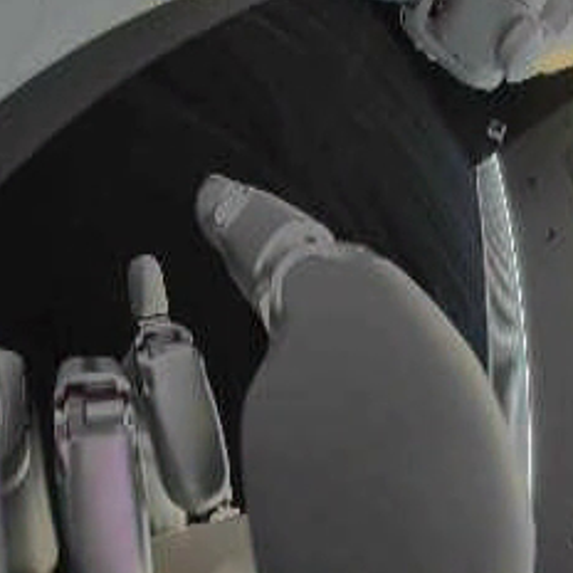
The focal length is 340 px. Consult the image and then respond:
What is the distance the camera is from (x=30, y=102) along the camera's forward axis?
0.198m

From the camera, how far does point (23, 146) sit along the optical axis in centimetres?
21.8

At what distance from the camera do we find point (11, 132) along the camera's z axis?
193 millimetres

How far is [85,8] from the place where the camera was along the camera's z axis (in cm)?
17.9

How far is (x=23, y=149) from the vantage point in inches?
8.69

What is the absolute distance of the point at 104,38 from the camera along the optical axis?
24.0 centimetres

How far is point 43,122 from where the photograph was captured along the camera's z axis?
228mm

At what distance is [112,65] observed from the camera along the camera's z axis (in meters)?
0.282

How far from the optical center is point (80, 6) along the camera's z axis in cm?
17.2
